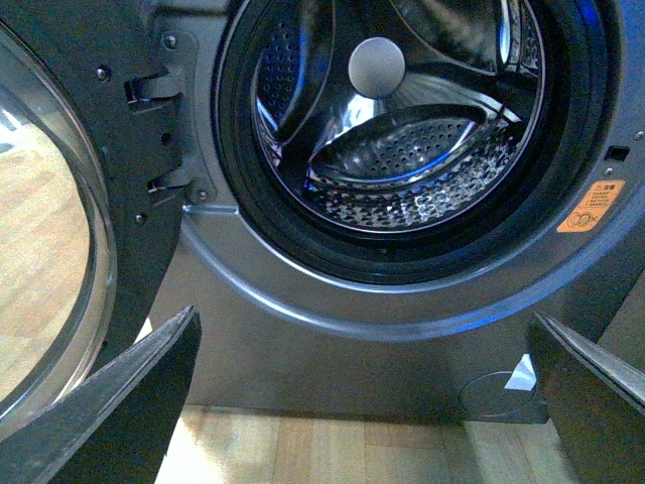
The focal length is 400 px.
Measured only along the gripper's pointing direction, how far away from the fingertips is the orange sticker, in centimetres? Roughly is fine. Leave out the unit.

31

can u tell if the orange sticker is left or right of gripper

right

